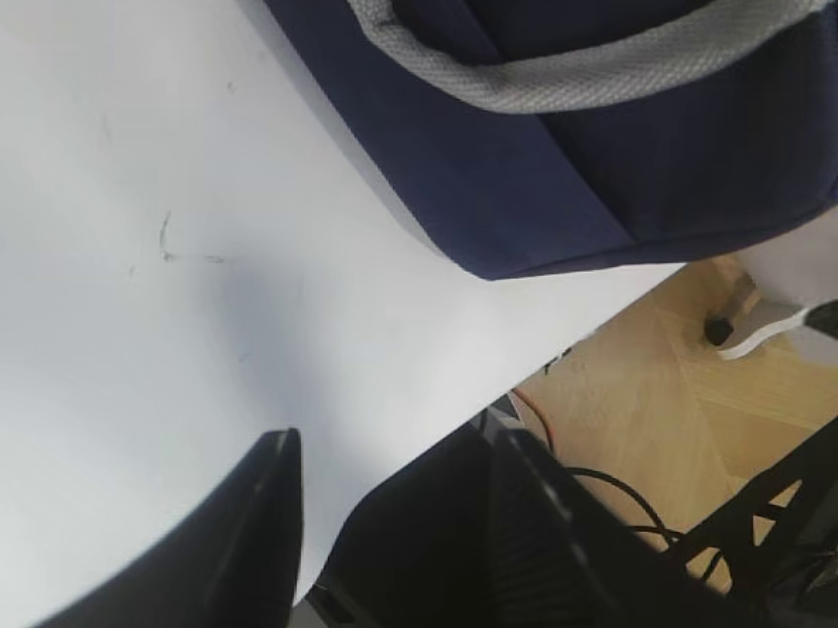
where's the bag at (x=614, y=163) from the tool tip, lateral vertical and depth
Reply in plain English.
Answer: To get to the bag at (x=614, y=163): 6.4 cm to the right, 3.6 cm up and 10.4 cm forward.
